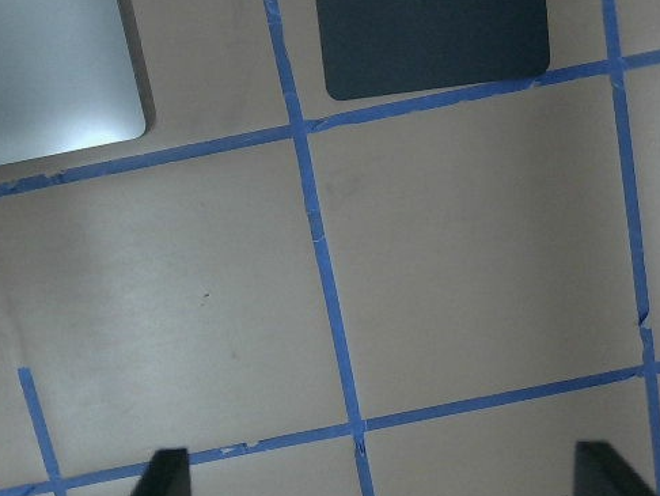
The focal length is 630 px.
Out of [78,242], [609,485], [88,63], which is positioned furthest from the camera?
[78,242]

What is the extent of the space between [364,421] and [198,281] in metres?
0.17

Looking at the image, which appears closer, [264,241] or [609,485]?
[609,485]

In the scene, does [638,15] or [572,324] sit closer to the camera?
[638,15]

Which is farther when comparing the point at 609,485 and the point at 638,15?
the point at 638,15

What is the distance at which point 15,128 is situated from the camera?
45.1cm

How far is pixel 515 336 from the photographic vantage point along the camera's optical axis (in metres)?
0.50

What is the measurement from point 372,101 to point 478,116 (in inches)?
3.11

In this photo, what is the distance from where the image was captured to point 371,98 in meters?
0.46

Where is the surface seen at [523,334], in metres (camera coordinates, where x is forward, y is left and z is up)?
(0.496, -0.151, -0.068)

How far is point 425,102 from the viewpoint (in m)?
0.46

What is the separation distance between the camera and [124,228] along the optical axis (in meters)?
0.47

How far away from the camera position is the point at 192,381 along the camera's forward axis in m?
0.50

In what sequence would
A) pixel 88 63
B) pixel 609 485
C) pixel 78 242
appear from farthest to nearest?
pixel 78 242, pixel 88 63, pixel 609 485

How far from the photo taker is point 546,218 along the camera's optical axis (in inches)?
18.84

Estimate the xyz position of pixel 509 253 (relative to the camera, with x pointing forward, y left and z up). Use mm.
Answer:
(483, -138, -4)

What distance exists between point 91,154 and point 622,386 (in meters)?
0.45

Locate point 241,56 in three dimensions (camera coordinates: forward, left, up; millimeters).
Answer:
(452, 64, 138)

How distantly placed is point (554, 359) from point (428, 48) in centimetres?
25.9

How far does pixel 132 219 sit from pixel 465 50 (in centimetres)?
27.5

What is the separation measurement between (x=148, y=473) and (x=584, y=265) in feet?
1.39

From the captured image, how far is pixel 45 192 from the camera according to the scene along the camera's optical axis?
469 mm

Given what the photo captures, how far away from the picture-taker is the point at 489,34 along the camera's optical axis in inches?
17.72
